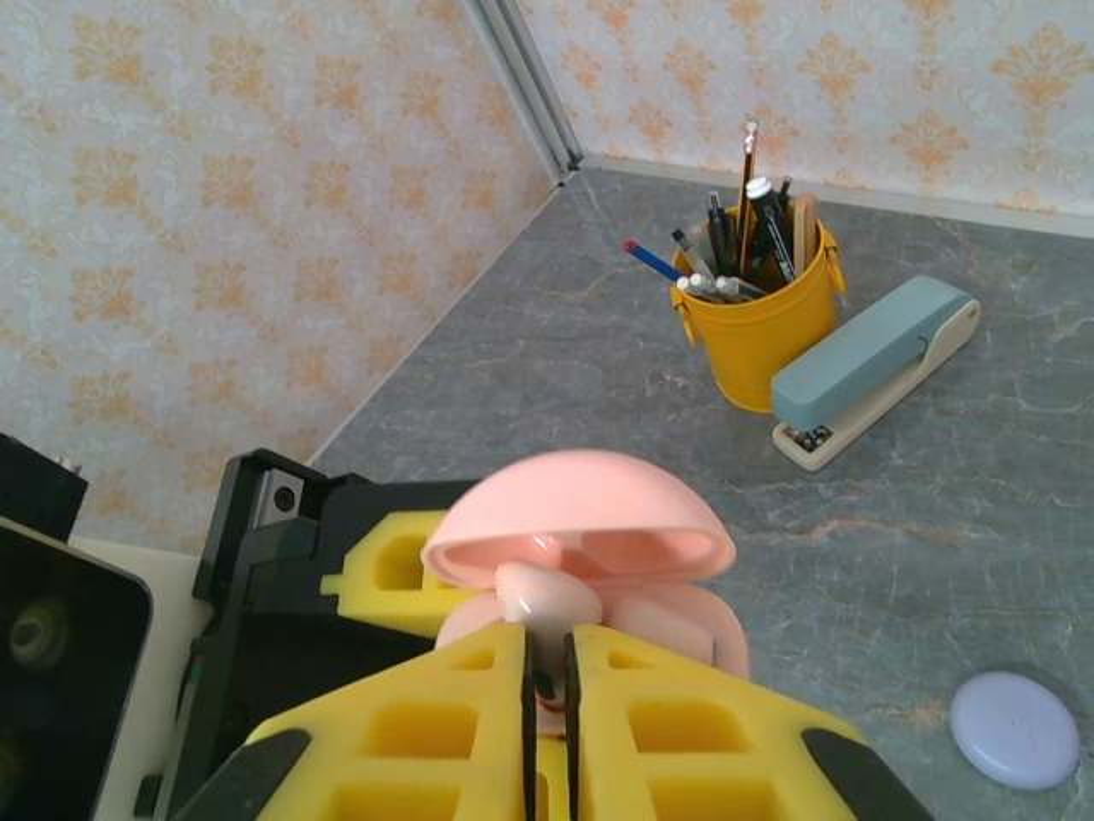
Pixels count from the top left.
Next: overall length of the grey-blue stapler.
around 148 millimetres

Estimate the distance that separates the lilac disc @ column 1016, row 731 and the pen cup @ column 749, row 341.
around 240 millimetres

